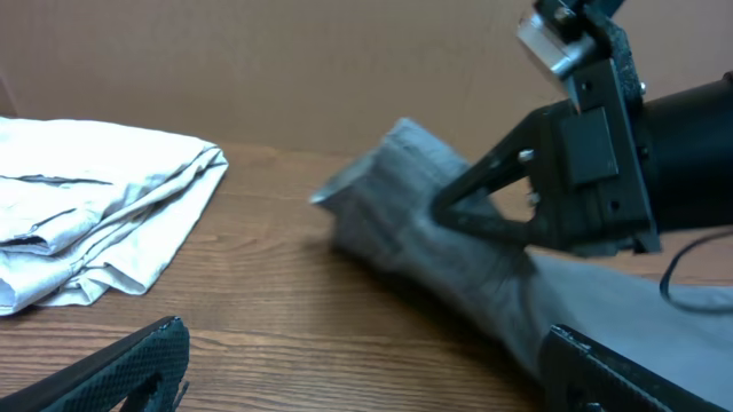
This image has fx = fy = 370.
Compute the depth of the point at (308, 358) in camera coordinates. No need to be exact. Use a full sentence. Looking through the camera, the point at (308, 358) is about 11 inches away.
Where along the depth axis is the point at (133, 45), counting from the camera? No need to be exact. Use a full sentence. Relative to the camera, the point at (133, 45) sits at a depth of 20 inches.
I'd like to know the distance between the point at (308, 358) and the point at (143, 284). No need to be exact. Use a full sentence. The distance of the point at (308, 358) from the point at (143, 284) is about 6 inches.
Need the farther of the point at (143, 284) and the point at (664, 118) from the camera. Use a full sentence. Comparing the point at (664, 118) and the point at (143, 284), the more distant object is the point at (143, 284).
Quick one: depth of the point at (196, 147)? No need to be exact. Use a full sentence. As far as I can tell, the point at (196, 147) is 17 inches from the camera.
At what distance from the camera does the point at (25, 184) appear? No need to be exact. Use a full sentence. From the viewpoint of this photo, the point at (25, 184) is 13 inches away.
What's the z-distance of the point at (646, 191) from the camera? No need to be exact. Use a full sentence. The point at (646, 191) sits 6 inches from the camera.
